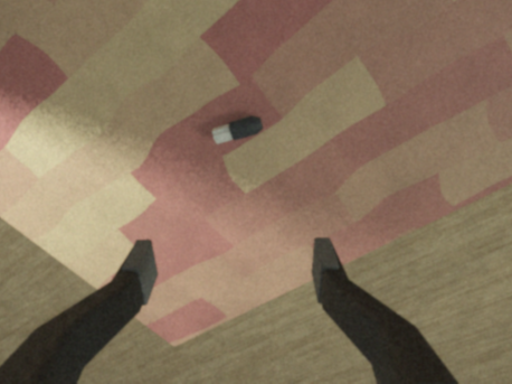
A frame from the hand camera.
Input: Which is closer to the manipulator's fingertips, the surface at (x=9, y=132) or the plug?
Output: plug
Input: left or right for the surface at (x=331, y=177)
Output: right
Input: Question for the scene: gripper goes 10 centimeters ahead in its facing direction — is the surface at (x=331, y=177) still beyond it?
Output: Yes
